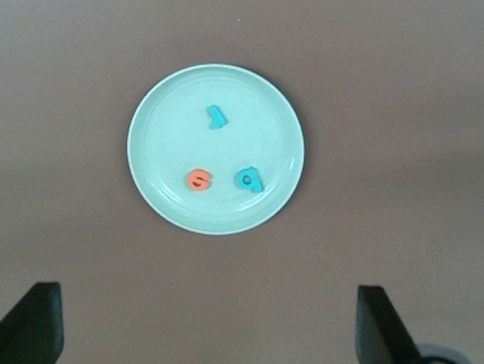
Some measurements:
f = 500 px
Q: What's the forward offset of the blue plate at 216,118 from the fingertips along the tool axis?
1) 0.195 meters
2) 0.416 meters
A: 2) 0.416 meters
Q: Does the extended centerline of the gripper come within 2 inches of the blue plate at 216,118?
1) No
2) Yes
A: 2) Yes
